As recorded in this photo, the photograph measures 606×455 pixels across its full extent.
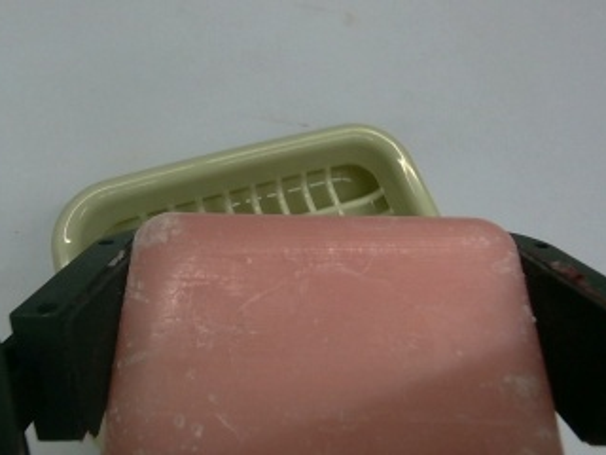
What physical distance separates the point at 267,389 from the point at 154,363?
1.8 centimetres

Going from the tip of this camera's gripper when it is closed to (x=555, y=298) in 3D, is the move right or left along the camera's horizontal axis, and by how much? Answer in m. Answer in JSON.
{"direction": "right", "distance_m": 0.042}

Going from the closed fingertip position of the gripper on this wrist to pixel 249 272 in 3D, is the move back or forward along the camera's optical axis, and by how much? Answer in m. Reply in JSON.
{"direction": "back", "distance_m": 0.043}

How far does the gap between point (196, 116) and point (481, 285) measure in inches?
5.62

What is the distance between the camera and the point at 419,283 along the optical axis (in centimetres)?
7.2

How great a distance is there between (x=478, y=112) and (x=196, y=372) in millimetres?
192

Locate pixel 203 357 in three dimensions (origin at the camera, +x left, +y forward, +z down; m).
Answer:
(0.016, 0.064, 0.021)

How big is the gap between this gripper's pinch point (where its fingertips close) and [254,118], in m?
0.092

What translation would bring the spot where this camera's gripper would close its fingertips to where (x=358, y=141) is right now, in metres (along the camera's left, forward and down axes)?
(-0.018, 0.037, -0.038)

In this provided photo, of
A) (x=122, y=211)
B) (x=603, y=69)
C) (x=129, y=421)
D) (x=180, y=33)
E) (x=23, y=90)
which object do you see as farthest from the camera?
(x=603, y=69)

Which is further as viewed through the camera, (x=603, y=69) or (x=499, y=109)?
(x=603, y=69)

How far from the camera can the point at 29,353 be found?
2.33 inches

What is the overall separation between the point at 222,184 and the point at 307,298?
8.2 cm

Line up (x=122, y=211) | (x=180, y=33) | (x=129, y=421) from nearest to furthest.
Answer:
(x=129, y=421)
(x=122, y=211)
(x=180, y=33)

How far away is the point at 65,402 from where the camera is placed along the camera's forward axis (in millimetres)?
61

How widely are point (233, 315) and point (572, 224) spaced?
18.0 centimetres

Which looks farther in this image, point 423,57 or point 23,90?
point 423,57

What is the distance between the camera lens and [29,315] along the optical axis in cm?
5.8

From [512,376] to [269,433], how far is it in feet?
0.132

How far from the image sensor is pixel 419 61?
0.212 m

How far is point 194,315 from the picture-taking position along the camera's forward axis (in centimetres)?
6.6

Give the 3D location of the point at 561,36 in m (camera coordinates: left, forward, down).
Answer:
(-0.143, 0.237, -0.106)

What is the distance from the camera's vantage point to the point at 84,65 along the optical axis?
0.178 m

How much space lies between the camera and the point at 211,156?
0.136 m

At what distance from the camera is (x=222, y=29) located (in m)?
0.198

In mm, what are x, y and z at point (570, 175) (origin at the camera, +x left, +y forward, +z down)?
(-125, 200, -24)

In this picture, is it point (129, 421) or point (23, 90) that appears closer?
point (129, 421)
